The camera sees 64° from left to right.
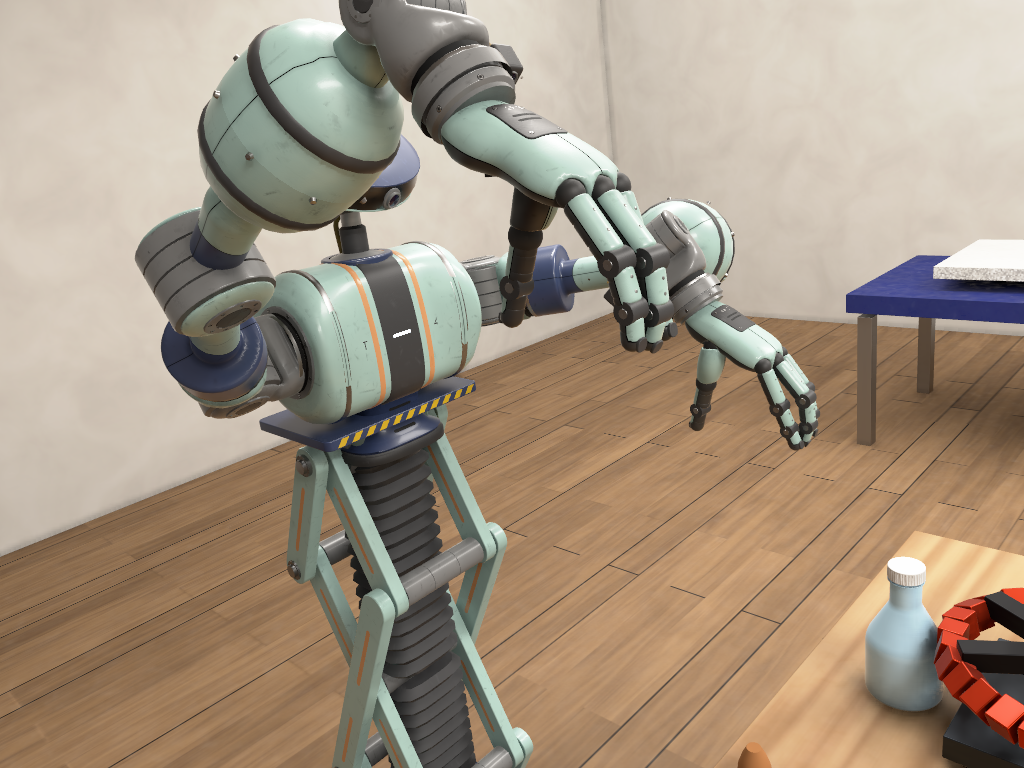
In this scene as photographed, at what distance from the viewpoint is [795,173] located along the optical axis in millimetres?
5388

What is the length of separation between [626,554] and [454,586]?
0.630 meters

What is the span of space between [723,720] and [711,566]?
2.484 feet

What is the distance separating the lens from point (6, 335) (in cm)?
350.5

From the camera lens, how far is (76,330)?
3.704 m

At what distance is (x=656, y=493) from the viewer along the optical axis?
11.151ft

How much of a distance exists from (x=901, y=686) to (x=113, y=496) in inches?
148.51

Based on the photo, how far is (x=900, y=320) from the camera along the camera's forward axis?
5.207 meters

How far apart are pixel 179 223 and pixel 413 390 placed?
0.558m

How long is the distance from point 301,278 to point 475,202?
442.2cm

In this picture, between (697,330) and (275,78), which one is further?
(697,330)

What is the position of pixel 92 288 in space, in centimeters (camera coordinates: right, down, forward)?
(-191.4, -43.6, 373.1)

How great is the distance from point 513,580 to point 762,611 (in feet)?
2.780

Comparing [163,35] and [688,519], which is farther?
[163,35]

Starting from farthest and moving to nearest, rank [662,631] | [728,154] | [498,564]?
[728,154]
[662,631]
[498,564]

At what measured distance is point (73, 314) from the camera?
12.096ft

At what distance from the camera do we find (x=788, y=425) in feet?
2.725

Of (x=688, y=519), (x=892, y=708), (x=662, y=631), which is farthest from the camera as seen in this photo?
(x=688, y=519)

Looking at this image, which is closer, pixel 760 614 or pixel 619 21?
pixel 760 614

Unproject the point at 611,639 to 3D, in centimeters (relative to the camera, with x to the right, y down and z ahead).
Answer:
(30.3, 77.9, 249.4)

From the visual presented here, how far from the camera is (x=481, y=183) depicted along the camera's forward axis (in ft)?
17.650

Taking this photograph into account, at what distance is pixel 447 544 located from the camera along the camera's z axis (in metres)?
3.199

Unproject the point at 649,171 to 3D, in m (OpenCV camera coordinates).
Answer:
(1.034, -1.598, 6.148)
